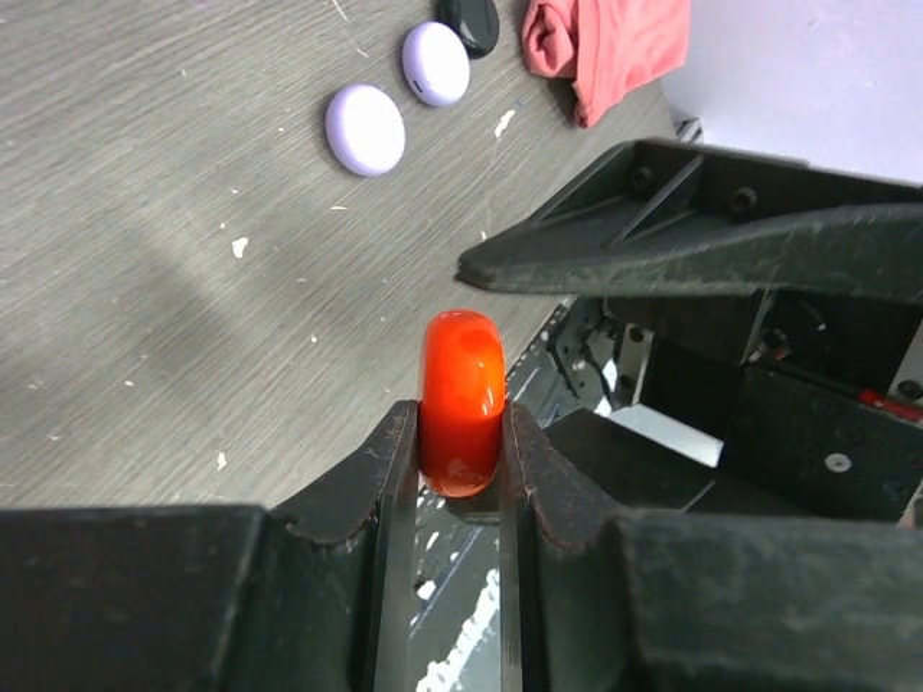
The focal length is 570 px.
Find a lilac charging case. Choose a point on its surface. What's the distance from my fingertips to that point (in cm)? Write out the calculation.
Where the fingertips would meet: at (453, 413), depth ≈ 14.9 cm
Lilac charging case: at (364, 123), depth ≈ 30.9 cm
Forward = object depth − fingertip depth = 30.9 − 14.9 = 16.0 cm
Right of the fingertips ≈ -5.1 cm
Down from the fingertips ≈ -14.1 cm
Straight-line distance = √(forward² + right² + down²) = √(16.0² + (-5.1)² + (-14.1)²) = 21.9 cm
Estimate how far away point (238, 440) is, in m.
0.285
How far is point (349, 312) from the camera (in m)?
0.332
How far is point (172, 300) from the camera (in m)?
0.260
